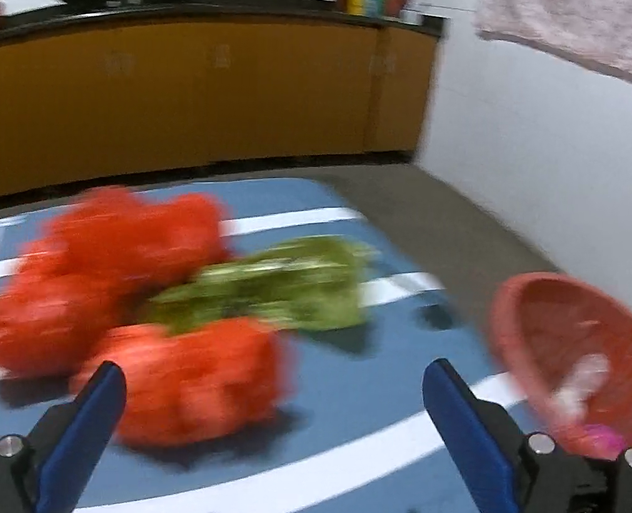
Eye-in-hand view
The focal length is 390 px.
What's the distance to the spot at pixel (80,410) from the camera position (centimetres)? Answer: 7.3 cm
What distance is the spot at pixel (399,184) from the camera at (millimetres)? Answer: 1832 mm
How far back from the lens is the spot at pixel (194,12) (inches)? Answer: 47.2 in
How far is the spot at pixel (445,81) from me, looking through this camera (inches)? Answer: 69.4 in
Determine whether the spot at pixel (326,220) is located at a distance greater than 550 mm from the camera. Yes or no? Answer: No
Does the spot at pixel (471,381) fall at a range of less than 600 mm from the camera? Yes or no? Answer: Yes
